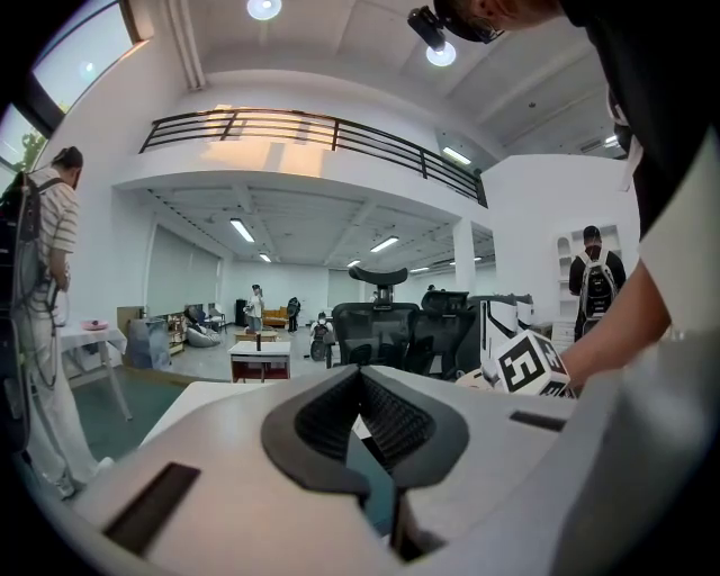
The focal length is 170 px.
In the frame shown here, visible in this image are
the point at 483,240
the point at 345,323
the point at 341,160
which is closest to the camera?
the point at 345,323

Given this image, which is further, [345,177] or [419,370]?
[345,177]

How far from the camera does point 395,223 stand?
3268 millimetres

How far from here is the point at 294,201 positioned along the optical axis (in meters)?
2.524

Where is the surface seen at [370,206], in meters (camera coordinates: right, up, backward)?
(0.180, 1.198, -2.430)

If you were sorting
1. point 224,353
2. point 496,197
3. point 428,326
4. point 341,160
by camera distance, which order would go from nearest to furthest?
point 428,326, point 341,160, point 496,197, point 224,353

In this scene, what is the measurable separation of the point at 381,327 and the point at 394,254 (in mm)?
4141

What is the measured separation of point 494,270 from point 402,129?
4262 mm

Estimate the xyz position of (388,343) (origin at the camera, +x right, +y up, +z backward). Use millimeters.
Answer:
(180, -353, -982)

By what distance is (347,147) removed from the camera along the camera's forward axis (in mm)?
1953

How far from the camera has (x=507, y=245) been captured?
2361mm

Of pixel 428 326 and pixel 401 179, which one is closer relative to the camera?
pixel 428 326

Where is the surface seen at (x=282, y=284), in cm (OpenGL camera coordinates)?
(-250.6, 3.8, -532.1)

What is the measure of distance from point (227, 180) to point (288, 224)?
180.3 cm

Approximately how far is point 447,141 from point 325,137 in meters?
3.364

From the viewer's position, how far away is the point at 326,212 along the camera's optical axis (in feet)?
9.606

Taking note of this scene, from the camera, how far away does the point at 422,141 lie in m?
2.552

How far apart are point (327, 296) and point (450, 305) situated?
4786 mm

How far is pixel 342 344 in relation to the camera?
36.03 inches

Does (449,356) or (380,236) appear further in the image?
(380,236)

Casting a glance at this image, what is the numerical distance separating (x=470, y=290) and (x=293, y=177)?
2.788 meters

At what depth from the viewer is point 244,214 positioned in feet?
8.524

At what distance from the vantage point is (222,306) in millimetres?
4645
